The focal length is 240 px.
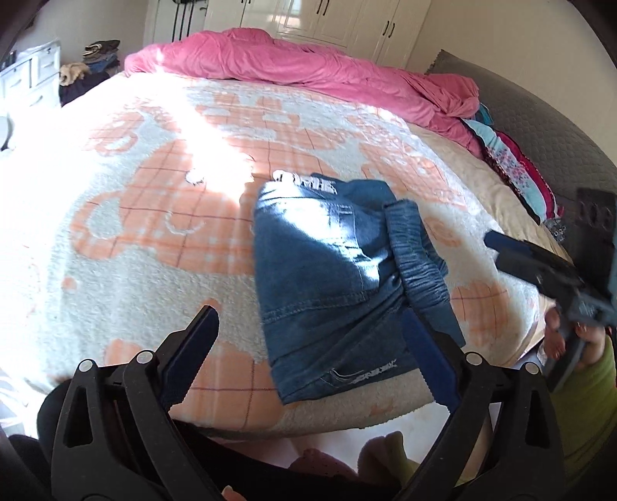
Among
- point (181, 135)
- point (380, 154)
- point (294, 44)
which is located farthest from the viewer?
point (294, 44)

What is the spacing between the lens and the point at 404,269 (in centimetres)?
17.5

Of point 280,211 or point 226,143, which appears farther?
point 226,143

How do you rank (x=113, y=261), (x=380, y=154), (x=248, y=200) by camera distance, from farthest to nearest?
(x=380, y=154) > (x=248, y=200) > (x=113, y=261)

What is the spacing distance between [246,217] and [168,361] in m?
0.192

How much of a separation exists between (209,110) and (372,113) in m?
0.504

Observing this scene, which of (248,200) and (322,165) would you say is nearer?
(248,200)

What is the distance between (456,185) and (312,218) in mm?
428

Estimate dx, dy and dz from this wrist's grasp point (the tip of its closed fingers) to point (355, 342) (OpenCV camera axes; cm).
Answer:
(2.9, 2.6, 0.9)

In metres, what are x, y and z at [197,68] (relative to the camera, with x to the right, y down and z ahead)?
(-0.379, -0.601, 0.573)

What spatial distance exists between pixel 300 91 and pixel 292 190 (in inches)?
24.69

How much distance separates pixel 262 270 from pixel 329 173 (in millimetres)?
211

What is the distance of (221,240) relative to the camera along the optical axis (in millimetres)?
215

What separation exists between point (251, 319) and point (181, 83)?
695 millimetres

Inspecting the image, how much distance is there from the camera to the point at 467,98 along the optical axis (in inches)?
32.03

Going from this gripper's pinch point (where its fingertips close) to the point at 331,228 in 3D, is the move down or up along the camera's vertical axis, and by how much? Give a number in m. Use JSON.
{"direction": "up", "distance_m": 0.049}

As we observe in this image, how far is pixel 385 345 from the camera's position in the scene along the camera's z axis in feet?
0.466

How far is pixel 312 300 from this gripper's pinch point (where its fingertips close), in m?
0.029

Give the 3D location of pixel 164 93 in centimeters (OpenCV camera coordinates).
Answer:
(-37.8, -39.8, 44.2)

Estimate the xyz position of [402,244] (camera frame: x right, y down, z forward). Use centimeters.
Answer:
(7.8, -0.1, 18.7)

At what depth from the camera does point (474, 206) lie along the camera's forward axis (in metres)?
0.425

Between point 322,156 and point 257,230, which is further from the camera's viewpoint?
point 322,156

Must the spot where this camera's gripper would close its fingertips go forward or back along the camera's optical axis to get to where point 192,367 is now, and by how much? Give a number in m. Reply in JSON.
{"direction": "back", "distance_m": 0.056}

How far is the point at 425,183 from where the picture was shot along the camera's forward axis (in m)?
0.419

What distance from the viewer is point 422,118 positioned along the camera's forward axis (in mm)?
808

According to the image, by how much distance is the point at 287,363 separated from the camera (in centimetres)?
14.2

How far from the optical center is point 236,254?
21.0 centimetres
